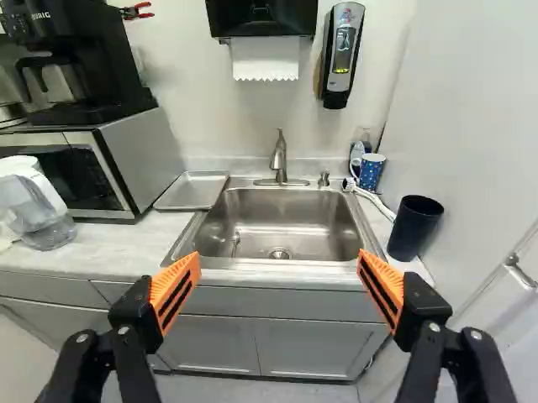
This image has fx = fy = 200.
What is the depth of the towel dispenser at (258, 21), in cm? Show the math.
Physical size ≈ 29.4 cm
Edges: (208, 21), (316, 21)
Size in pixels = 316 - 208 = 108 px
Depth = focal length × physical size / size in pixels = 200 × 29.4 / 108 = 54.4 cm
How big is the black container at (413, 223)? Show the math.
Physical size ≈ 18.3 cm
Edges: (396, 259), (426, 197)
Size in pixels = √((426 - 396)² + (259 - 197)²) = 69 px
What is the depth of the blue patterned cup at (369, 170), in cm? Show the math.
Physical size ≈ 14.6 cm
Edges: (363, 189), (375, 154)
Size in pixels = √((375 - 363)² + (189 - 154)²) = 37 px
Depth = focal length × physical size / size in pixels = 200 × 14.6 / 37 = 78.9 cm
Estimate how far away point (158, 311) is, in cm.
12.1
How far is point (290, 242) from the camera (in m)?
0.923
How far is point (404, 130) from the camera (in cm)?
67.1
